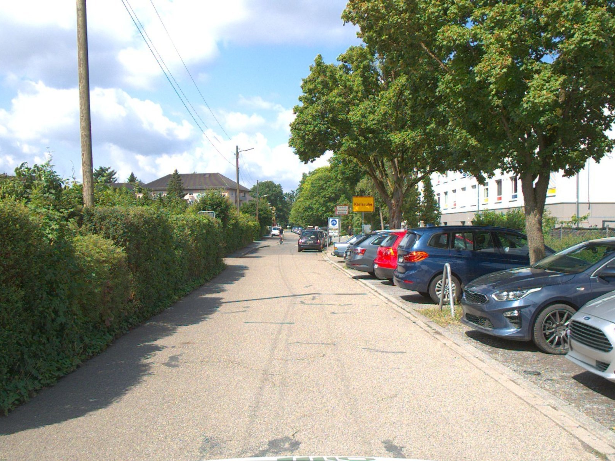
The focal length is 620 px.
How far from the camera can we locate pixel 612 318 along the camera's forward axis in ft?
19.4

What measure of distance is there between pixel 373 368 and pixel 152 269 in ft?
15.9

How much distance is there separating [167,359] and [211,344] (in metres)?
0.99

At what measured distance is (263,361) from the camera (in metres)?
7.36

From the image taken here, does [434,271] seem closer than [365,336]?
No

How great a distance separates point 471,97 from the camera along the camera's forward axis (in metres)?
12.0

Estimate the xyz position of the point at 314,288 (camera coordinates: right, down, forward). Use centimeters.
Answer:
(20, 149, 1680)

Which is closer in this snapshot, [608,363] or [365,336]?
[608,363]

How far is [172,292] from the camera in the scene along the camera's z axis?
1312 centimetres

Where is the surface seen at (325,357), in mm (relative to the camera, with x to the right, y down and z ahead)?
(216, 1473, 7585)

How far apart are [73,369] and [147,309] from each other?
3814 mm

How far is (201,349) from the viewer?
8140 mm

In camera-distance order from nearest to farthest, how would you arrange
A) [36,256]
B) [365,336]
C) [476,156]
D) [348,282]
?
[36,256] → [365,336] → [476,156] → [348,282]

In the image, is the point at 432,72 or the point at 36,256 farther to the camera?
the point at 432,72

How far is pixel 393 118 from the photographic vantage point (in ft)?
80.3

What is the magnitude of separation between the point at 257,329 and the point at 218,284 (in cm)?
810

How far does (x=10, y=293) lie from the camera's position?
5.35 m

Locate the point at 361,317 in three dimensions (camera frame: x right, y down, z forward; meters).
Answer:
(0.96, 1.49, 11.11)

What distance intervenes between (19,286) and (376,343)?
4822 mm

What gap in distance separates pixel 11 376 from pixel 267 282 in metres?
13.3

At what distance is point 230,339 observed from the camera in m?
8.71

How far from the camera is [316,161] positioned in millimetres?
27606

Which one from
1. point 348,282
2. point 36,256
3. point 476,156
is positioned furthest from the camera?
point 348,282
